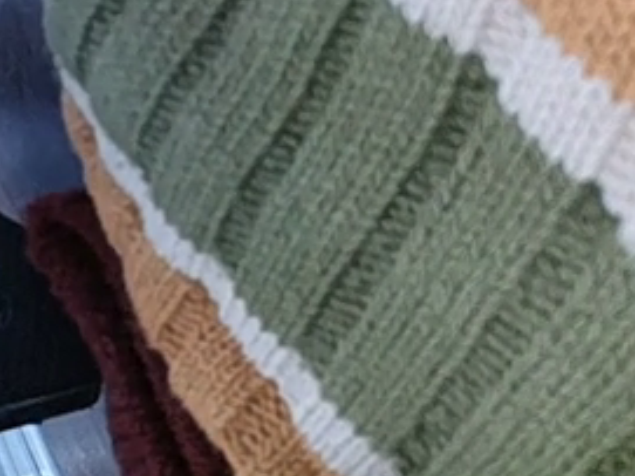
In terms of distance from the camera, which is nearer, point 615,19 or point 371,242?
point 615,19

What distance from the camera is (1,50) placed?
16.1 centimetres

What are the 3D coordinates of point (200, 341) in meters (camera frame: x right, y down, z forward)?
(-0.012, 0.011, 0.081)

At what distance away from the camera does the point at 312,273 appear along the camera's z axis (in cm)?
7.1

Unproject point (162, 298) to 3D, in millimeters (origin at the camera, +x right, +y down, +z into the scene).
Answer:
(-16, 7, 84)

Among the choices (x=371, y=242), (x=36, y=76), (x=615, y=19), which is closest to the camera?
(x=615, y=19)

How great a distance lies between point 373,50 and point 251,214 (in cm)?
2.1

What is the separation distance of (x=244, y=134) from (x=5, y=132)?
11.7 centimetres

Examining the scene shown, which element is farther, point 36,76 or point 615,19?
point 36,76

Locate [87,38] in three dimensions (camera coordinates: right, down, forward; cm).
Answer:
(-2.6, -2.3, 8.6)

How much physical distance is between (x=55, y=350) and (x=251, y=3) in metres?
0.057

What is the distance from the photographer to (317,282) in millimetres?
70

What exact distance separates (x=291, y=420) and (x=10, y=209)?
4.95 inches

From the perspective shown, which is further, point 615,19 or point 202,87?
point 202,87

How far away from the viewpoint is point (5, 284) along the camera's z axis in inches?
4.00

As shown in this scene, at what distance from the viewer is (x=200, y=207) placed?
0.079 m

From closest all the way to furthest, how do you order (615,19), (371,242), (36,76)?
(615,19), (371,242), (36,76)

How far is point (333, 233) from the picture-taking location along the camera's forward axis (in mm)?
69

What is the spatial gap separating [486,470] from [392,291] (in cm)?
1.7

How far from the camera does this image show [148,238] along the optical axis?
8.4 cm

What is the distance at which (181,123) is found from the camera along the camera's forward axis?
80mm

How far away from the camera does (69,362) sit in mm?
103

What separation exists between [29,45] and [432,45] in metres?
0.111
